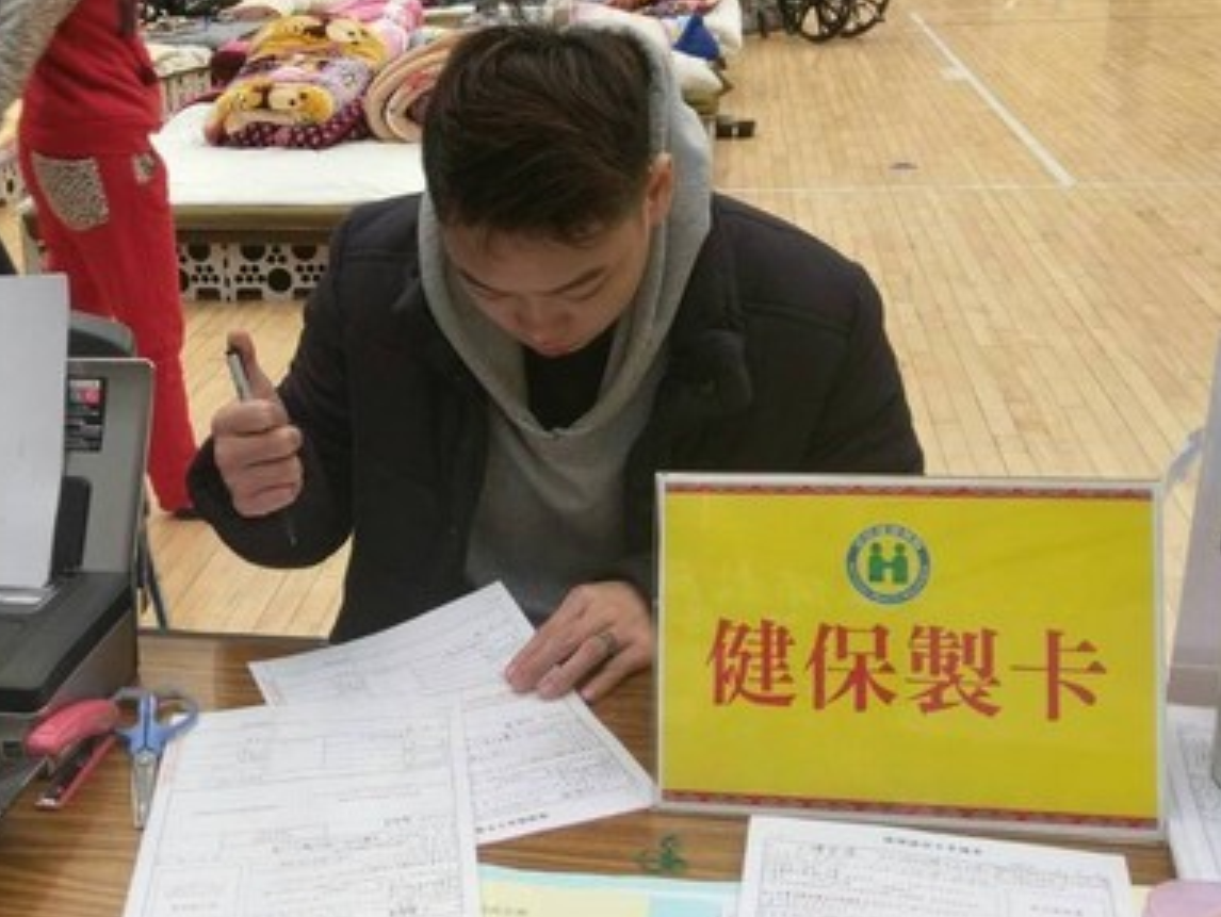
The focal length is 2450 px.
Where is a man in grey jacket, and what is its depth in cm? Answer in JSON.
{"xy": [548, 359], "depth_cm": 186.3}
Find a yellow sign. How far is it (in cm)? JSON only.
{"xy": [909, 650], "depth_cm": 149.9}
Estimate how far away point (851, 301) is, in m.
1.832
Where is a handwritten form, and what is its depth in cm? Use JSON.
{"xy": [497, 720], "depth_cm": 164.5}
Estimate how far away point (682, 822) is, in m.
1.534
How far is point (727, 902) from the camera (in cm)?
145.3
